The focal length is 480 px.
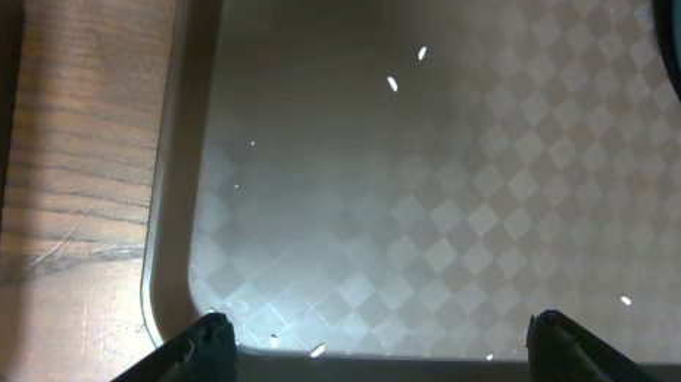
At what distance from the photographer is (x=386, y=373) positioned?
0.208m

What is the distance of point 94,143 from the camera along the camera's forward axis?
180 millimetres

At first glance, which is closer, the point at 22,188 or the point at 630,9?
the point at 22,188

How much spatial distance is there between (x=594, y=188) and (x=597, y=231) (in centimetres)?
2.1

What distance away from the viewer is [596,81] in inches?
8.26

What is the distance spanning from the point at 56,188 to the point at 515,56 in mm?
189

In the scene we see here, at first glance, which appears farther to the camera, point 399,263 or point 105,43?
point 399,263

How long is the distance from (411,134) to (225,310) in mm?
103

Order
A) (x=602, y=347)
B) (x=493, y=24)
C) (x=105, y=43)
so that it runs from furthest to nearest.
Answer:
(x=493, y=24)
(x=105, y=43)
(x=602, y=347)

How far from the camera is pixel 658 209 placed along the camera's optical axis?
22.5 cm

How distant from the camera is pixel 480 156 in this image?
205mm

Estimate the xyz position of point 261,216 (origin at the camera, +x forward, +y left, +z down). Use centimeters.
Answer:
(19.2, 3.1, 1.0)

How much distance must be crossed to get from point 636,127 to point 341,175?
0.145 metres

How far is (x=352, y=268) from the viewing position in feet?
0.659

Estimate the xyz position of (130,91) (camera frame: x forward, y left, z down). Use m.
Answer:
(0.180, 0.077, -0.037)

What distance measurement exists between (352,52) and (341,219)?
68 millimetres

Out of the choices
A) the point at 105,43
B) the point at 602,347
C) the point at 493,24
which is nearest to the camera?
the point at 602,347

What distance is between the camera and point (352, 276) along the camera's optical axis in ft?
0.661

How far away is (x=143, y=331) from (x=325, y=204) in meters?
0.085

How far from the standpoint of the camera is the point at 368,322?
20.5cm

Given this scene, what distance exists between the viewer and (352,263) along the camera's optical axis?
0.658ft

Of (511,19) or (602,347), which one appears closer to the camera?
(602,347)

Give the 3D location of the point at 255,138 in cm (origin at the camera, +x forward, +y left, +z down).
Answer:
(18.7, 3.3, -2.0)
